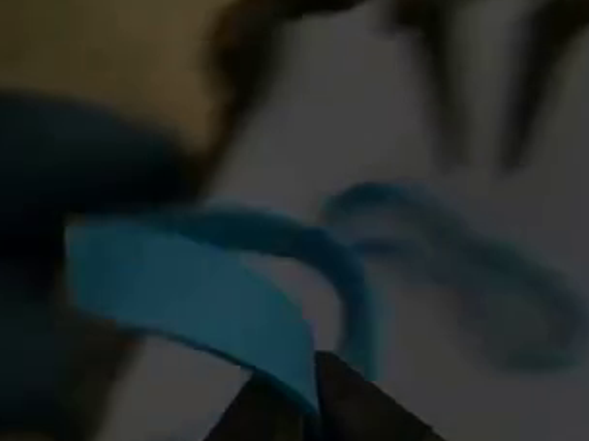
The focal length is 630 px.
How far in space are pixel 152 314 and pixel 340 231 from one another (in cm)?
29.5

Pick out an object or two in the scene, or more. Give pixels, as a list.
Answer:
- blue band (204,294)

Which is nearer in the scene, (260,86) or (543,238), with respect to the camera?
(543,238)

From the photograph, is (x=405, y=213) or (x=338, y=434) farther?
(x=405, y=213)

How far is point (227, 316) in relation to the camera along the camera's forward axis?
84mm

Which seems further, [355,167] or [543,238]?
[355,167]

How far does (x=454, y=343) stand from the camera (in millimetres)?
319

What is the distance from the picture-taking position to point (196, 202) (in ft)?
1.322

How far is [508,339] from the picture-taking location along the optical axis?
0.315m

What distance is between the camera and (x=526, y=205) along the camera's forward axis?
35.4cm

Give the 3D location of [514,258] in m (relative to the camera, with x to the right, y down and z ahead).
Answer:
(0.114, 0.020, 0.338)

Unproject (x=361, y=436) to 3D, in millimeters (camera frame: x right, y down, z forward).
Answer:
(8, 25, 73)

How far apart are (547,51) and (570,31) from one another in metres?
0.011

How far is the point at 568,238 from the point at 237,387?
7.44 inches

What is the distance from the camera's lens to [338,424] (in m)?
0.078

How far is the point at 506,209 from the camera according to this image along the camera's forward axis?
0.355 meters

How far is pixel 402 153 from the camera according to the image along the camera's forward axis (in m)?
0.390
